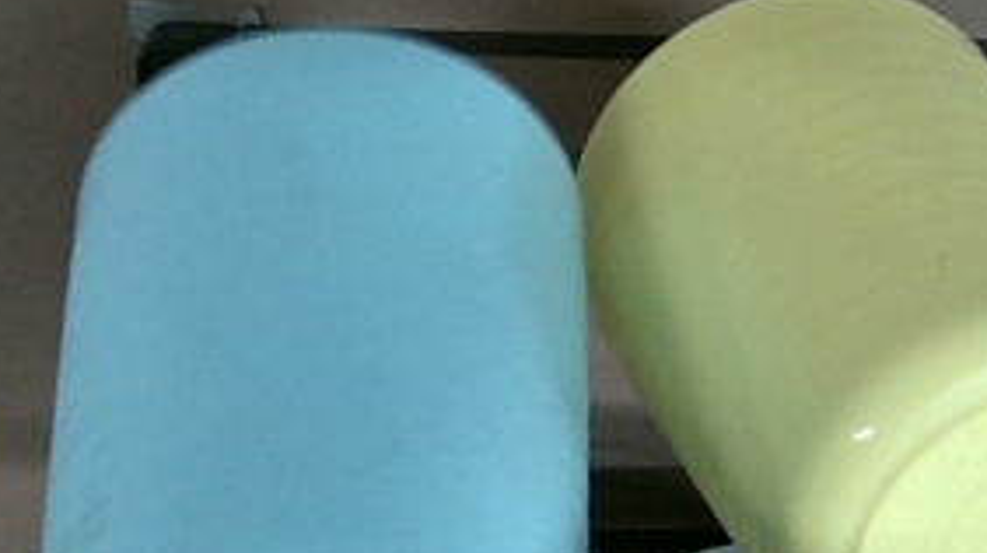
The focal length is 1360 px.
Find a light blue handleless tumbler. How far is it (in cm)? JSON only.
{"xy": [316, 519], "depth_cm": 12.9}
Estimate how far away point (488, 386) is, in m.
0.147
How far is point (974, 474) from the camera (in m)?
0.135
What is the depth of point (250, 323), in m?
0.148
